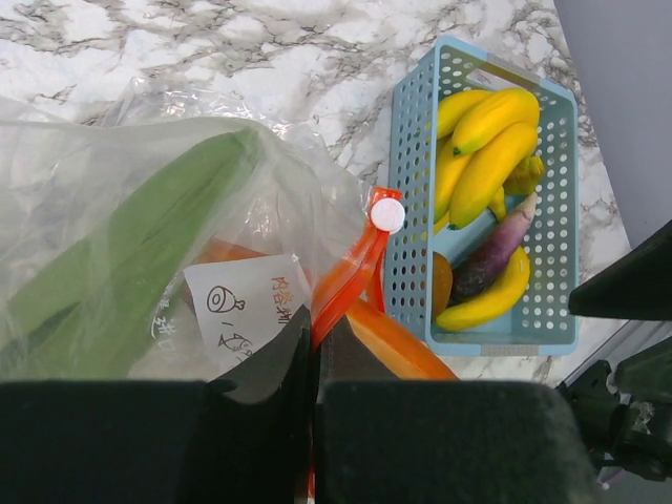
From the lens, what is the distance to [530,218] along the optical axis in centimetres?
47.8

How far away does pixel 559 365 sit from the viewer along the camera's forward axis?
0.550 m

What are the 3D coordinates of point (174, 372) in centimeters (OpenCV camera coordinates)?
(-12.9, 8.9, 32.0)

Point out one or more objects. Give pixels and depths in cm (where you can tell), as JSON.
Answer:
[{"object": "green leaf", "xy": [137, 242], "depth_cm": 31.7}, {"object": "white slider", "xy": [386, 214]}]

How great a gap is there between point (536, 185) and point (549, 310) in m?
0.145

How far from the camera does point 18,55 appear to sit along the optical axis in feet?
0.984

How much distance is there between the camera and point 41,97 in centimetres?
30.4

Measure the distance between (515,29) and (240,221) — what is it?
48.2 cm

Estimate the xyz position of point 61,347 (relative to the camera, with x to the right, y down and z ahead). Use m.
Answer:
(-0.200, 0.064, 0.292)

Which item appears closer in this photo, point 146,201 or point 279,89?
point 146,201

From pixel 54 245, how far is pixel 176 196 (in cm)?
9.4

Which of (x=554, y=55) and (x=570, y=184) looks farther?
(x=554, y=55)

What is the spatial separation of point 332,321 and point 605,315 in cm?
19.0

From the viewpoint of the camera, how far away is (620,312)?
8.91 inches

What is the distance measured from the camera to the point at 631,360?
16.2cm

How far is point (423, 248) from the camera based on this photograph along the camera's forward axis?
36.2cm

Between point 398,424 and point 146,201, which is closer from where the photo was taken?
point 398,424

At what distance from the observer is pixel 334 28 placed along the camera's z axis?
1.400 ft
